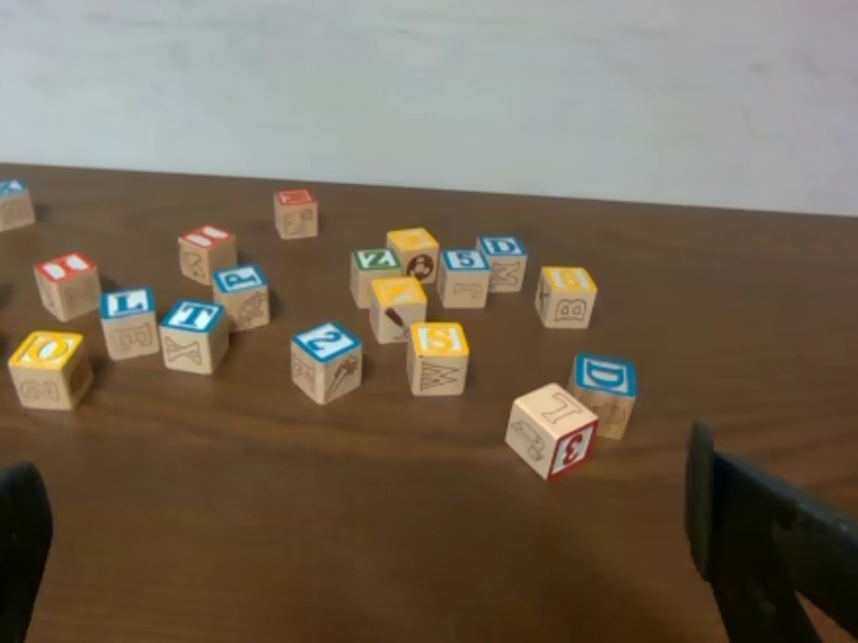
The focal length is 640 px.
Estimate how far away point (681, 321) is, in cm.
43.6
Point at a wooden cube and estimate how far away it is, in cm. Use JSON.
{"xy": [550, 436], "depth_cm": 30.0}
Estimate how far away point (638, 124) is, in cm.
57.1
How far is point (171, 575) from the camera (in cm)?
26.3
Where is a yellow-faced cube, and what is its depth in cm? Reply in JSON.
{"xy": [567, 284], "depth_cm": 40.8}
